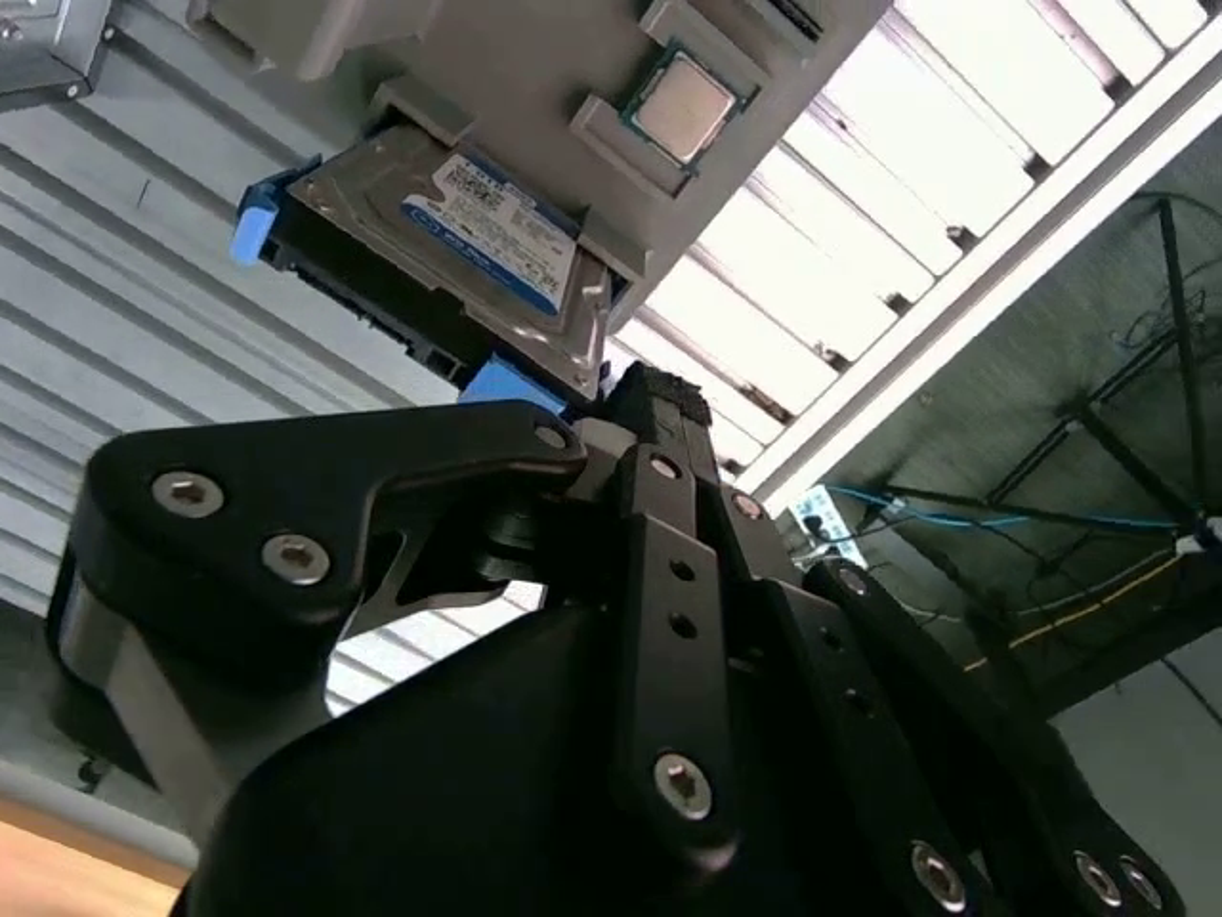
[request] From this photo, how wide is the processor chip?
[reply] 3.4 centimeters
